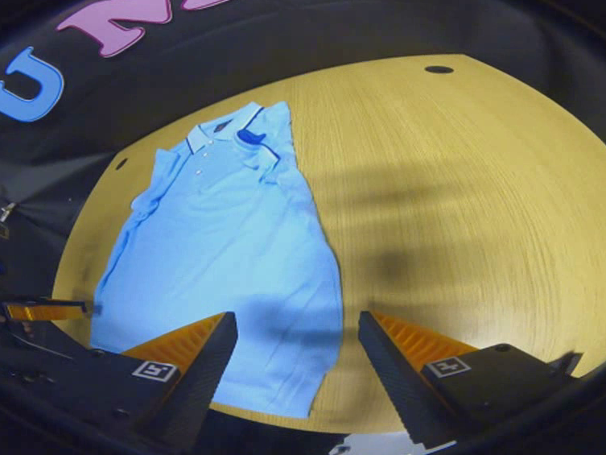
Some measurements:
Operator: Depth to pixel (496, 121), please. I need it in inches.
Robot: It's about 10.0 inches away.
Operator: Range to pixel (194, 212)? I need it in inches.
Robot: Roughly 13.4 inches.
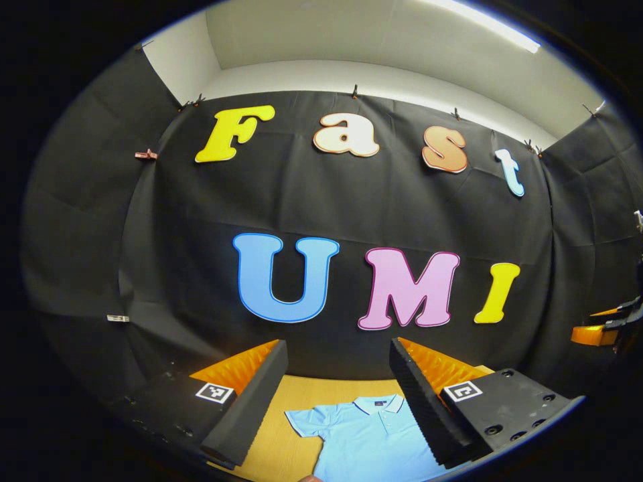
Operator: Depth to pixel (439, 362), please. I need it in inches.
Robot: It's about 3.4 inches away.
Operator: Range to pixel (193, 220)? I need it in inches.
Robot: Roughly 26.4 inches.
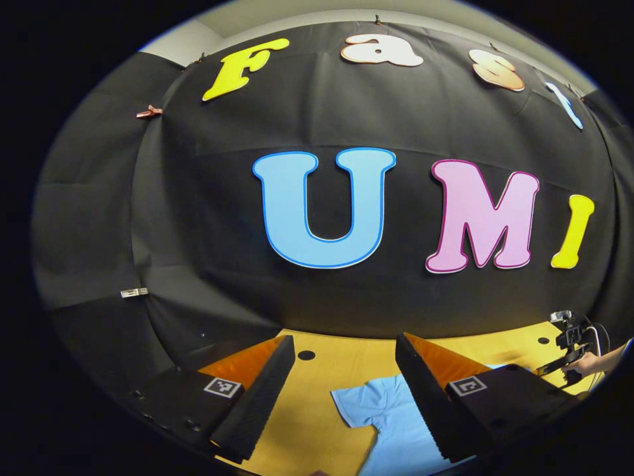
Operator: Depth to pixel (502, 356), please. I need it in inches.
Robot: It's about 13.7 inches away.
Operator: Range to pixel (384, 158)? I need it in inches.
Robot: Roughly 16.0 inches.
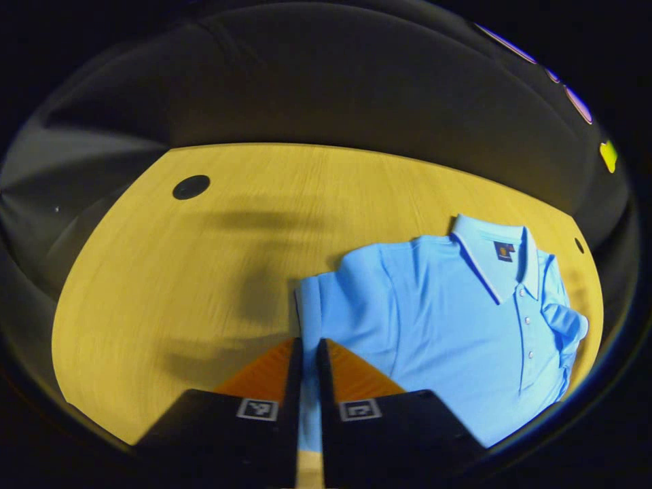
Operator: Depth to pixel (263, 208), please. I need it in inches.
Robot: It's about 8.7 inches away.
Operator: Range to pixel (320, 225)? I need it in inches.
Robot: Roughly 8.4 inches.
